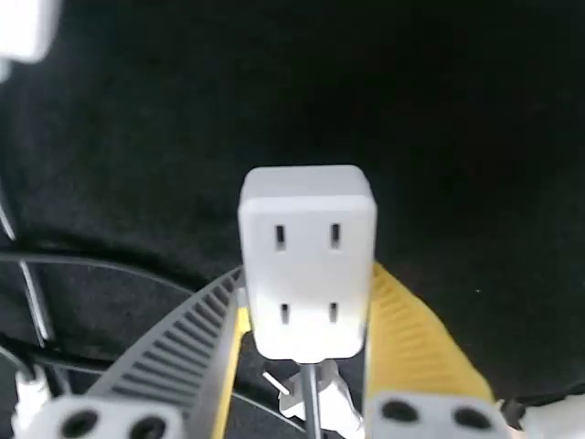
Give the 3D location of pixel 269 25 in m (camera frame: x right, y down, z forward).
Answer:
(-0.003, -0.047, 0.103)

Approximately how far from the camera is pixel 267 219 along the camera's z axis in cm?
9.4

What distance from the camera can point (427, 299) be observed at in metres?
0.142

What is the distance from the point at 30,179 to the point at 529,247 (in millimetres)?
153

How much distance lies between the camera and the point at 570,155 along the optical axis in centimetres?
11.9

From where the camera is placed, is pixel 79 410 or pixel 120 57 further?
pixel 120 57

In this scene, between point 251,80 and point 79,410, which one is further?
point 251,80

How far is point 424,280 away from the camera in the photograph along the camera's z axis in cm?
13.9

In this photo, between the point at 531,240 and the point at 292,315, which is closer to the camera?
the point at 292,315

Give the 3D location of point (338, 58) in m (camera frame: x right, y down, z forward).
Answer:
(0.014, -0.040, 0.106)

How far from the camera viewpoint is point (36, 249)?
13.1 cm

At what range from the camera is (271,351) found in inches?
4.45

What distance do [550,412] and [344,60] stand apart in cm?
16.2

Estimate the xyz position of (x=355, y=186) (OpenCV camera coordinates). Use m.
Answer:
(0.016, -0.006, 0.094)

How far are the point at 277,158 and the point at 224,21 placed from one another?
3.8 centimetres

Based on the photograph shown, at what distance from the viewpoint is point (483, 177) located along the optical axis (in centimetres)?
12.2

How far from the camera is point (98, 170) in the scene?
119mm

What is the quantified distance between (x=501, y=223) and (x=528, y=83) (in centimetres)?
4.2

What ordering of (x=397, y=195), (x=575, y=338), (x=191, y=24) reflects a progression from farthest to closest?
(x=575, y=338)
(x=397, y=195)
(x=191, y=24)

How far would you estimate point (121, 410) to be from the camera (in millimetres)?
72

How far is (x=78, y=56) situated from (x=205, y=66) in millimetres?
32

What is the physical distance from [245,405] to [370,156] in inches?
4.36

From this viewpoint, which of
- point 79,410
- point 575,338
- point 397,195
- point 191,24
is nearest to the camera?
point 79,410
